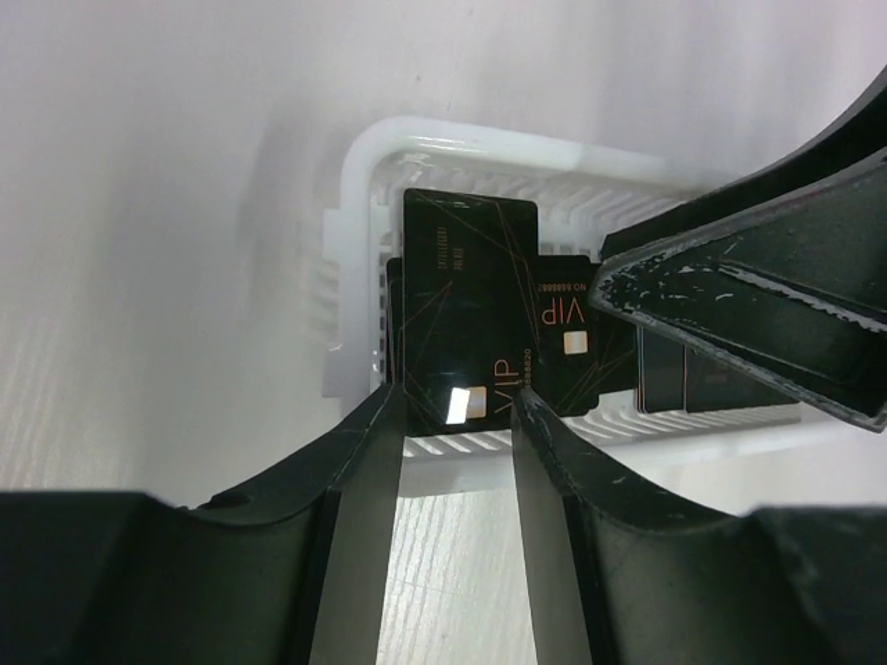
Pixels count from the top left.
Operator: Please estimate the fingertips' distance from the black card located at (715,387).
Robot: 15.0 cm
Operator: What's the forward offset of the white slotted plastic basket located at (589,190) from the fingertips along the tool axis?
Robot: 8.4 cm
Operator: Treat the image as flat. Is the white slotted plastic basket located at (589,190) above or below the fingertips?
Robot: above
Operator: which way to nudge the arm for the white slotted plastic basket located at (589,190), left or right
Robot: right
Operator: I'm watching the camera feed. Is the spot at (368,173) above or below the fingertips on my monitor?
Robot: above
